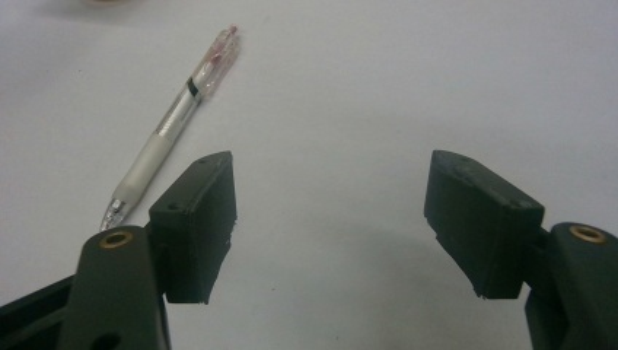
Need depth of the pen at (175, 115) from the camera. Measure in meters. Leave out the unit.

0.177

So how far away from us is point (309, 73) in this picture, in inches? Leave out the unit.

7.4

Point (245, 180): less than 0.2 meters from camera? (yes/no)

Yes.

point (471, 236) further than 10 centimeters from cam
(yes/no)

No.

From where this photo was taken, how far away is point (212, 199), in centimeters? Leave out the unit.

8.2

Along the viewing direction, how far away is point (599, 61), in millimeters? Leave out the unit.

164

